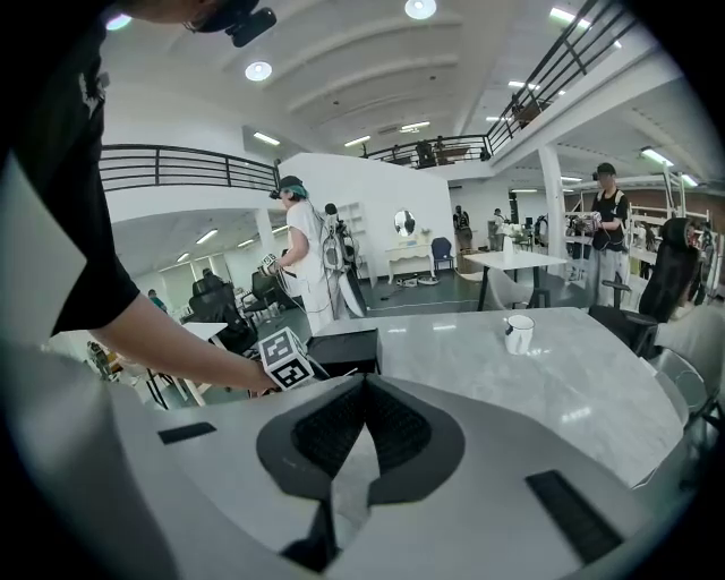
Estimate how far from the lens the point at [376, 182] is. about 3.29 m
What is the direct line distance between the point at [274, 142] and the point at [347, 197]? about 3.81 m
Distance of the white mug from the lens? about 0.34 m
